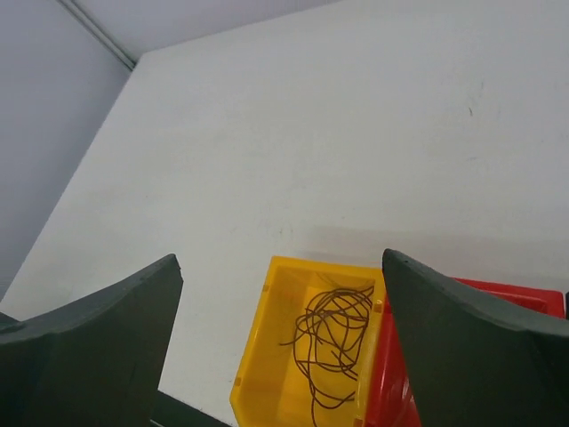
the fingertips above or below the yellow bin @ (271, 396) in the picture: above
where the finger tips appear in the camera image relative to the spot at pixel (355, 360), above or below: above
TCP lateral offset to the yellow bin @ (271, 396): left by 1.3 centimetres
